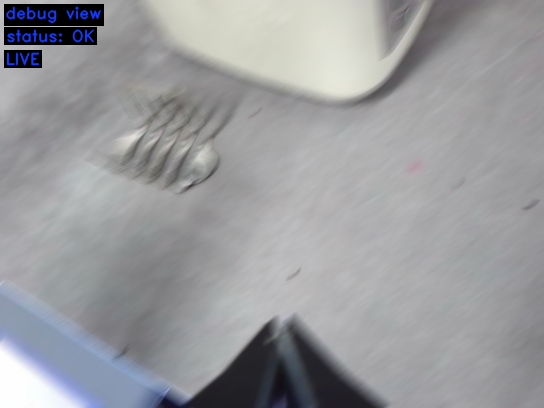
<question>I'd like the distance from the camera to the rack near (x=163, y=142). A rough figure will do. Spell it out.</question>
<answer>four hundred fifty-six millimetres</answer>
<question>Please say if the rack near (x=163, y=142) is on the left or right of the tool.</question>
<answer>left</answer>
